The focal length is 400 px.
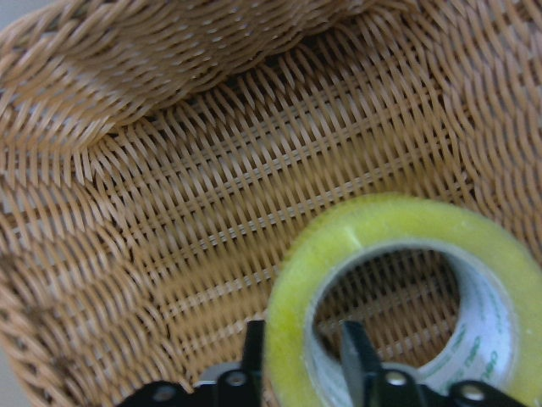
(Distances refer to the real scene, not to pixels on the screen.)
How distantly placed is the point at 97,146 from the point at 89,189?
0.024 meters

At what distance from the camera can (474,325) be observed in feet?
0.635

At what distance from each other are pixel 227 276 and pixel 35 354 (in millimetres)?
95

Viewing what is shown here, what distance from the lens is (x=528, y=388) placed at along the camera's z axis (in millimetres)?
158

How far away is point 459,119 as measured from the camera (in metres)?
0.204

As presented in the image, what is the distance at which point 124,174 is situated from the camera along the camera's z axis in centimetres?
21.4

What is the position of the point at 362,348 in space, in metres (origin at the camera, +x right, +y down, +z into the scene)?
(0.028, 0.048, 0.130)

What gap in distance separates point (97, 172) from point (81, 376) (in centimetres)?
10.2

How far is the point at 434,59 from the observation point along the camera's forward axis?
0.664 ft

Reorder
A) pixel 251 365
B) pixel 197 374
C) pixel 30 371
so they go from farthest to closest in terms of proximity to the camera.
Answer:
pixel 197 374
pixel 30 371
pixel 251 365

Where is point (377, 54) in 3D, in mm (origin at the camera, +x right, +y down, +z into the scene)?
(51, -75, 202)

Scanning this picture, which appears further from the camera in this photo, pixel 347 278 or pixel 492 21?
pixel 347 278

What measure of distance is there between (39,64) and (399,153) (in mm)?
166

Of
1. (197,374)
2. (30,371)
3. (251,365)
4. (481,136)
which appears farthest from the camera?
(197,374)

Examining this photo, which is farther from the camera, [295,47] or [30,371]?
[295,47]

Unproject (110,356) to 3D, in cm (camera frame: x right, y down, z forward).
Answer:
(-8.5, 7.9, 20.1)

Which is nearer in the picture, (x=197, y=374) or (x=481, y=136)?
(x=481, y=136)

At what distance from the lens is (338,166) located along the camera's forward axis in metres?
0.211

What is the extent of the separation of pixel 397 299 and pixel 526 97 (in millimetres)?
118

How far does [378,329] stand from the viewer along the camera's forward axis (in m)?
0.218

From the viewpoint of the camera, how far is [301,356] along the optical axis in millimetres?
156

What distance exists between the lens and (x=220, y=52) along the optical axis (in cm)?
18.1

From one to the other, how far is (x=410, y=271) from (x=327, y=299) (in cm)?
4.7
